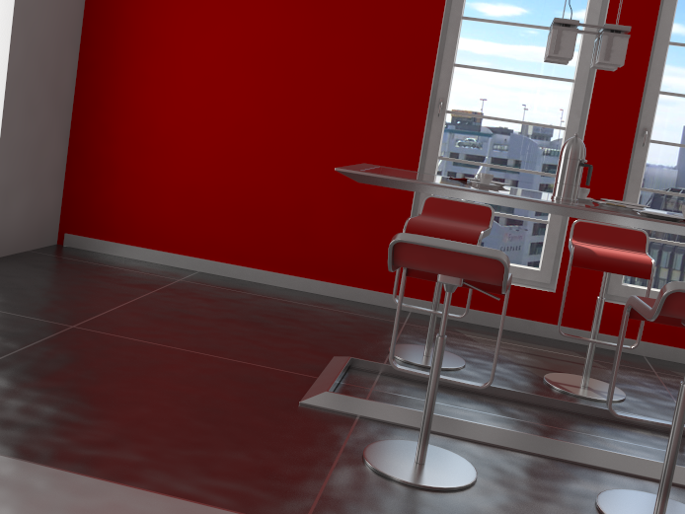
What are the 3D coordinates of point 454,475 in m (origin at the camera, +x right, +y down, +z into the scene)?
(0.40, 0.77, 3.17)

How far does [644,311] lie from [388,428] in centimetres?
114

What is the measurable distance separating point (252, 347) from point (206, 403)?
92cm

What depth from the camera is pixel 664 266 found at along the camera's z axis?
5.73m

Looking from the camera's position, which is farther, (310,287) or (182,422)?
(310,287)

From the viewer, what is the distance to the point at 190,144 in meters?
6.03

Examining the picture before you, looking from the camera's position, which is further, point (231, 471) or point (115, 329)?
point (115, 329)

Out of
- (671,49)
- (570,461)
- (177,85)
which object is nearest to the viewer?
(570,461)

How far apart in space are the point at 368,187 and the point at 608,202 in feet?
7.48

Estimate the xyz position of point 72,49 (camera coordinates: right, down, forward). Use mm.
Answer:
(-1884, -1446, 5984)

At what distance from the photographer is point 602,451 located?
141 inches

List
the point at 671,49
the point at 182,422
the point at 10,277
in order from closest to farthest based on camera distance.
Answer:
the point at 182,422 → the point at 10,277 → the point at 671,49

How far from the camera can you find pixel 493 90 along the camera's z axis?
5.76 m

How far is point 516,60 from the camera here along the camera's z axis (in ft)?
18.7

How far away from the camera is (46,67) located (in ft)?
18.7

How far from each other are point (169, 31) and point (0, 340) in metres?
2.87

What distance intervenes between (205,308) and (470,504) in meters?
2.50

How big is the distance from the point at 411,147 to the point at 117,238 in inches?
86.1

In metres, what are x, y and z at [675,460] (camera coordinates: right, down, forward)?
(1.13, 0.69, 3.06)

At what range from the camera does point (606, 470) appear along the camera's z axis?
3.50 meters

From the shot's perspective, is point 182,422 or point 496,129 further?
point 496,129

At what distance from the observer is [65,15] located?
19.0 ft

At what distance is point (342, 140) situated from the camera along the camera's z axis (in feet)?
19.2
